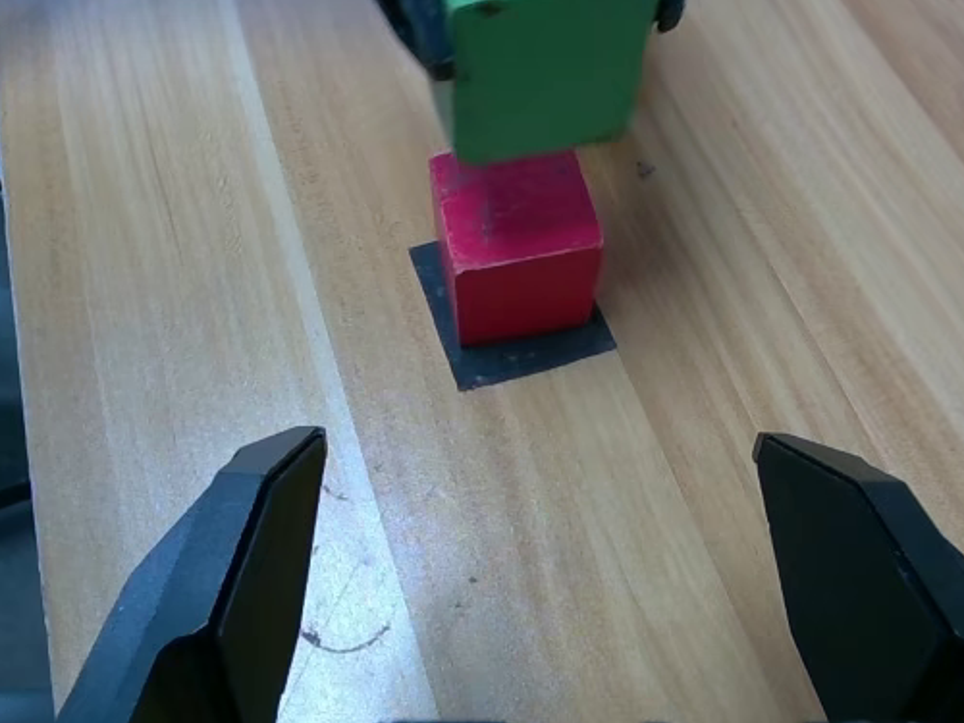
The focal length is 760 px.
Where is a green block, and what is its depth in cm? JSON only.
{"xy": [546, 29], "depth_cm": 14.6}
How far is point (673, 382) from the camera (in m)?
0.224
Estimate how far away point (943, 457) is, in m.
0.210
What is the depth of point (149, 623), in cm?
7.9
